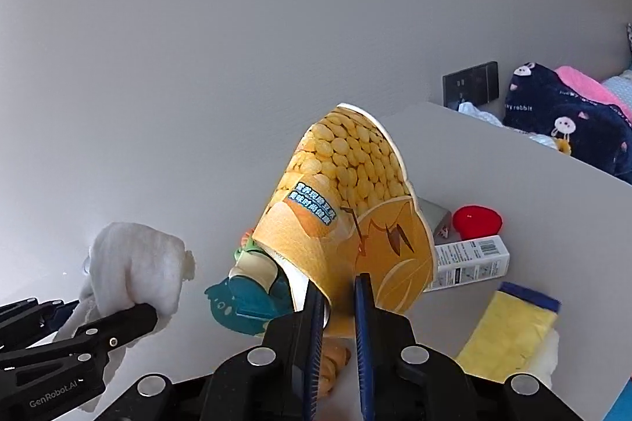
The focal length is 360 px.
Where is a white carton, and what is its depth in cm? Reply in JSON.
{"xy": [479, 259], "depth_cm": 27.3}
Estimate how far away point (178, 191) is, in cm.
46.2
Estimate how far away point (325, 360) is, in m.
0.222
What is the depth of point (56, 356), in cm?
11.1
